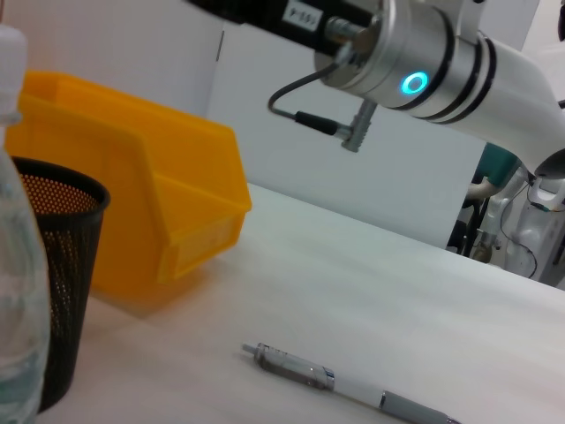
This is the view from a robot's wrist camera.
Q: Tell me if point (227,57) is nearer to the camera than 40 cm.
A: No.
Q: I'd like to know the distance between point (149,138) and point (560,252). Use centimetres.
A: 175.3
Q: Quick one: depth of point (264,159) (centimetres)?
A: 80.2
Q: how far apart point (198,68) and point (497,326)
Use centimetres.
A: 50.4
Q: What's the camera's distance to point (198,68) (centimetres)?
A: 75.3
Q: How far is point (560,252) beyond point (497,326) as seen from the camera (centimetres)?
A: 132.5
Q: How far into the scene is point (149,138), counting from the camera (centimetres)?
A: 47.3
